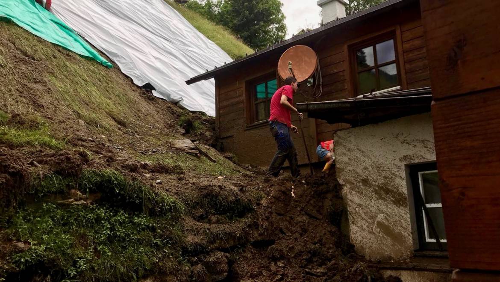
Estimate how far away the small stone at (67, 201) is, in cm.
394.5
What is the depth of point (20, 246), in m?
3.312
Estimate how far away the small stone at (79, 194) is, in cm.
405.1
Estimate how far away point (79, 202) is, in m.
4.012
